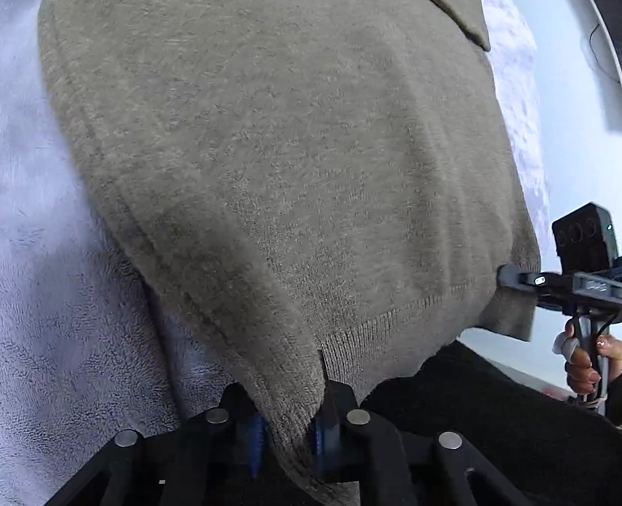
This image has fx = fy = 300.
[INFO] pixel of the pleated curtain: No pleated curtain in view.
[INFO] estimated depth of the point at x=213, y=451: 0.063 m.
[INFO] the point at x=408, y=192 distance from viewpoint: 0.154 m.
